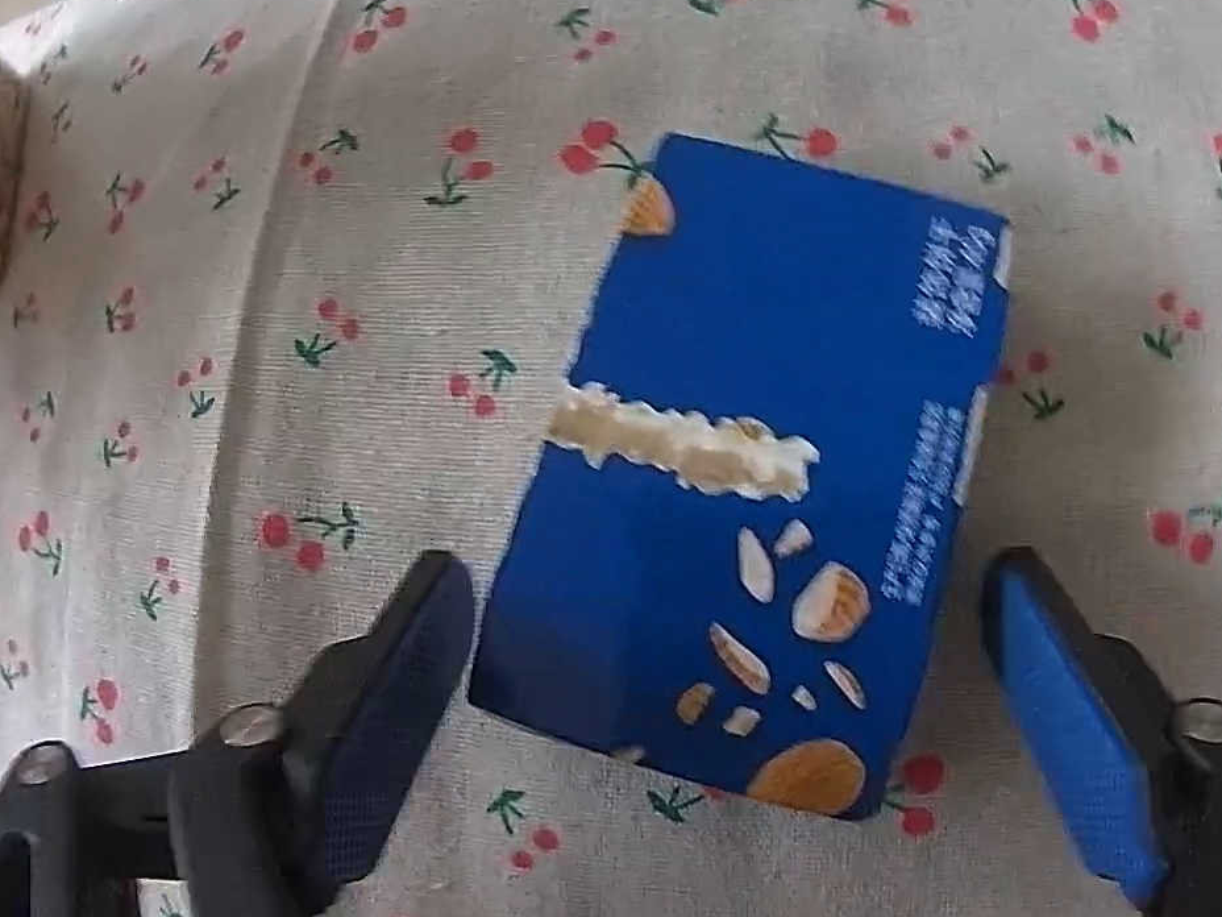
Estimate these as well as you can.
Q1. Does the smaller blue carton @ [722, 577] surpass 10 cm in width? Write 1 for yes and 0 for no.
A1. 0

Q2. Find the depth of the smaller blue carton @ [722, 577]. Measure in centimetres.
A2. Depth: 10.0 cm.

